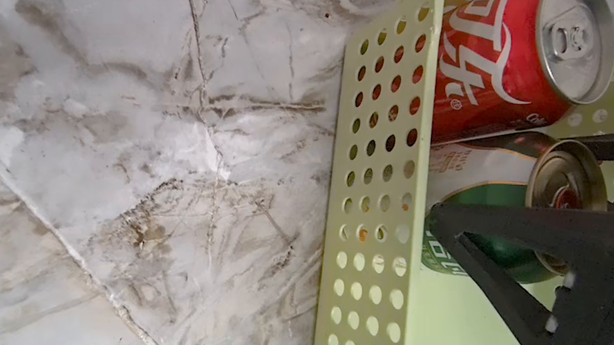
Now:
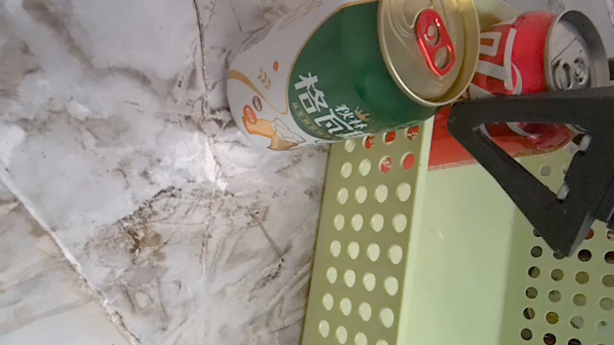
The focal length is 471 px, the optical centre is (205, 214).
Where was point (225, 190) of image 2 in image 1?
[228, 179]
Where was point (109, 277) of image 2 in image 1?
[114, 272]
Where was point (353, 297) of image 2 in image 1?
[363, 281]
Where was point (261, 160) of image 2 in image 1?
[264, 147]
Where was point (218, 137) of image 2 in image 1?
[218, 126]
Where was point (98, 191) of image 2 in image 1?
[99, 187]
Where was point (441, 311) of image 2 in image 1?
[464, 294]
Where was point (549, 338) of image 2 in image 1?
hidden
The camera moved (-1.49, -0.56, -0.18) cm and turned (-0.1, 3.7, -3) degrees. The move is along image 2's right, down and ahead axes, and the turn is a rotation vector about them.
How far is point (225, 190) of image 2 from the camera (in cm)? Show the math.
Same point in image 1: (228, 179)
Lens distortion: small
With the camera's turn undone = (228, 179) rotated by (0.1, -3.7, 3) degrees = (199, 179)
Parallax in x = 199 - 225 = -26 px
Pixels from centre = 199 - 205 = -6 px
Depth = (focal length * move right - pixels from centre * move ahead) / parallax = (471 * (-1.49) - (-6) * (-0.18)) / (-26) = (-701.79 - 1.08) / (-26) = -702.87 / (-26) = 27.0 cm
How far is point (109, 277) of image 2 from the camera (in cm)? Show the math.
Same point in image 1: (114, 272)
Lens distortion: small
With the camera's turn undone = (114, 272) rotated by (0.1, -3.7, 3) degrees = (79, 266)
Parallax in x = 79 - 109 = -30 px
Pixels from centre = 79 - 205 = -126 px
Depth = (focal length * move right - pixels from centre * move ahead) / parallax = (471 * (-1.49) - (-126) * (-0.18)) / (-30) = (-701.79 - 22.68) / (-30) = -724.47 / (-30) = 24.1 cm
